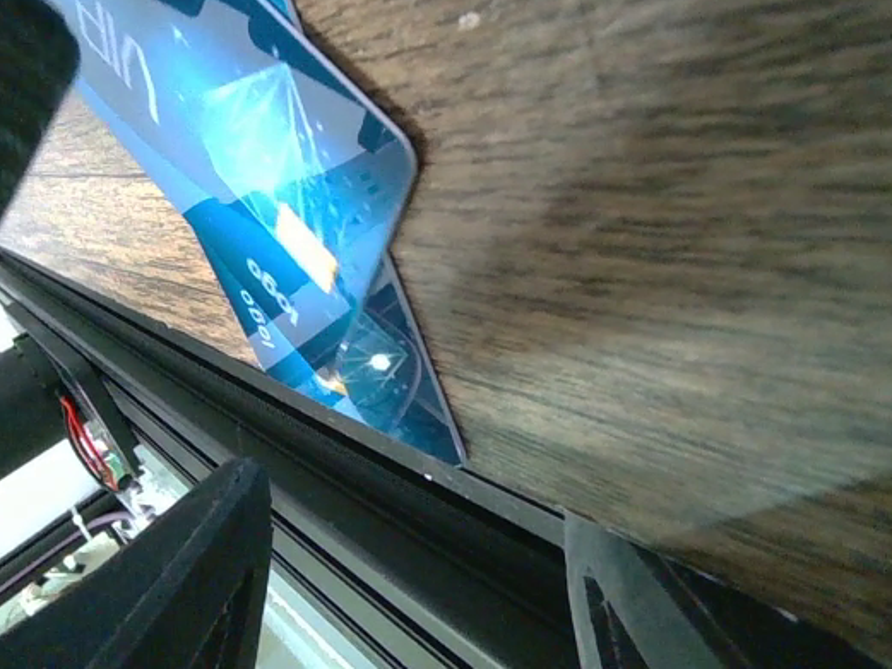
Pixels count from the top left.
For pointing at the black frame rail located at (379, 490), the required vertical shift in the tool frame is down.
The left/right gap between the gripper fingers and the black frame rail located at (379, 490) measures 0.9 cm to the left.
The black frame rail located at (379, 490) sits 15.1 cm from the camera.
